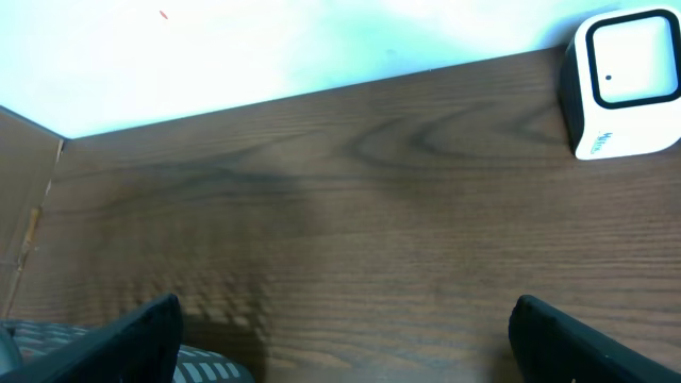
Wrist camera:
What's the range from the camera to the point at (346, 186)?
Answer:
42.8 cm
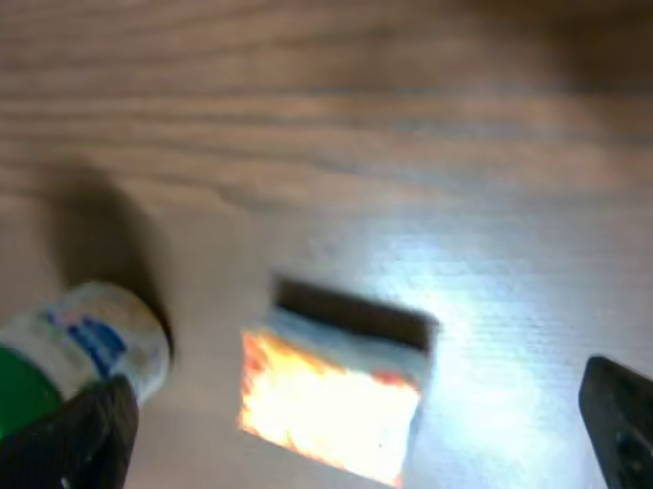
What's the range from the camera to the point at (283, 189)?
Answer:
18.0 cm
